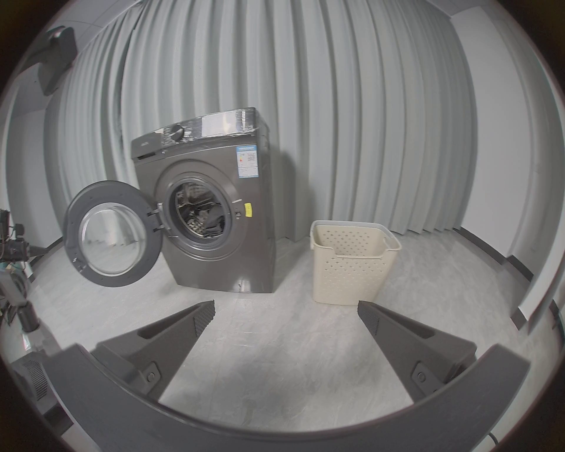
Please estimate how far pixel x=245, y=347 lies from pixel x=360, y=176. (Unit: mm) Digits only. 1262
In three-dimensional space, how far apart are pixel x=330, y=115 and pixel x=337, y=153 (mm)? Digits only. 264
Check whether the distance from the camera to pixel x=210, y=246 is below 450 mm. No.
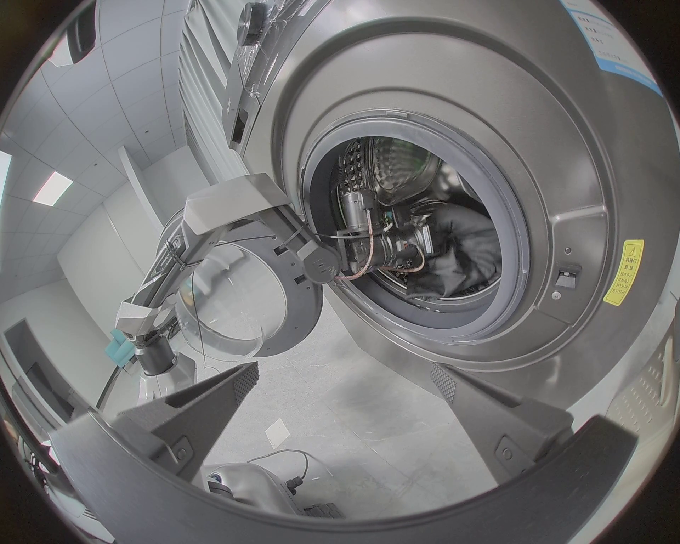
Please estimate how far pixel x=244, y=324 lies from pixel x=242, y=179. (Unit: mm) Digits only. 378
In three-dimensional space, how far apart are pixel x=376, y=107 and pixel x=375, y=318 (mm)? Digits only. 365
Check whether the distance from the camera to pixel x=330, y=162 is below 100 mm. No.
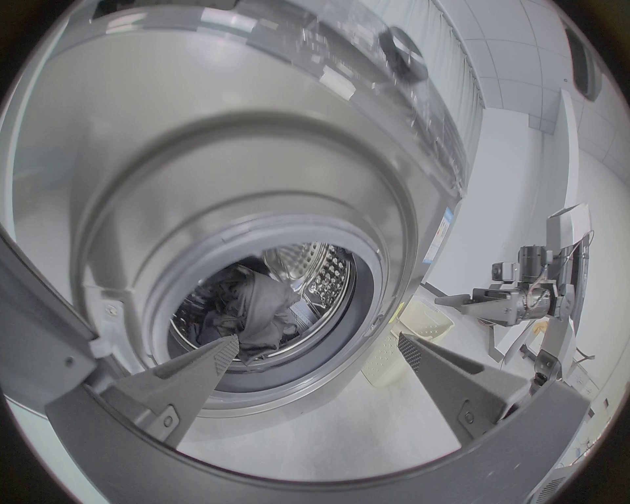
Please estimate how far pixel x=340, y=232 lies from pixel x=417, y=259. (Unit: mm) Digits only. 197
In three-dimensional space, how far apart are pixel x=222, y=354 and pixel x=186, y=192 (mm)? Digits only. 96
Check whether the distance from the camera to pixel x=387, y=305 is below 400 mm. Yes.
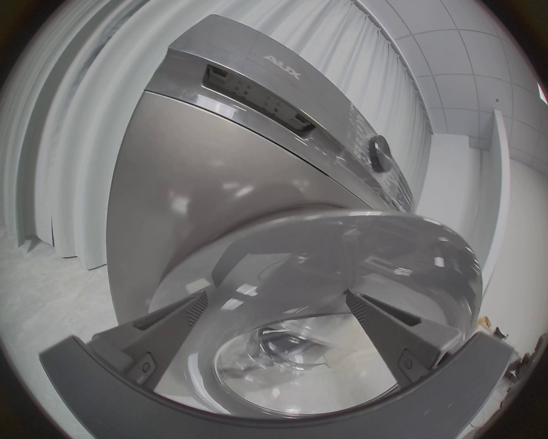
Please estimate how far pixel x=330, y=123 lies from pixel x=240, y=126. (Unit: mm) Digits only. 102
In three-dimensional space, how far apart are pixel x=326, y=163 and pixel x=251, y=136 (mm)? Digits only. 93
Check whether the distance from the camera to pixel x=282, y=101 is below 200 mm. Yes.
